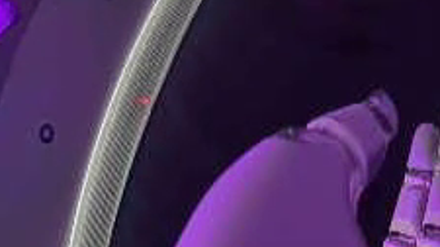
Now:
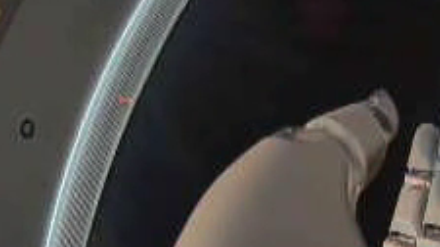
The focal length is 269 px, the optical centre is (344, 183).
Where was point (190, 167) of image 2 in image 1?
[211, 166]
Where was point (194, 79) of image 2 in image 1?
[212, 78]
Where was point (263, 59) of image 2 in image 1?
[282, 56]
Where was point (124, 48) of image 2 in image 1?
[139, 49]
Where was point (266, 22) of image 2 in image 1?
[284, 19]
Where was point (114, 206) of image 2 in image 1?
[134, 207]
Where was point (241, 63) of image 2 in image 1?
[260, 61]
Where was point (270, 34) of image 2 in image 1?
[289, 30]
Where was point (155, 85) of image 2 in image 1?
[172, 85]
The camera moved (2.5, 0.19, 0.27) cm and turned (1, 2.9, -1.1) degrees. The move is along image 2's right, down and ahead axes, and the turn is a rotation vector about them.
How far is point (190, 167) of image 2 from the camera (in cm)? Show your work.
Same point in image 1: (211, 166)
Lens distortion: too large to triangulate
Depth by eye ≈ 74.0 cm
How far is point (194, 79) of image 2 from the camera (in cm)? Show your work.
Same point in image 1: (212, 78)
Lens distortion: too large to triangulate
Depth by eye ≈ 83.9 cm
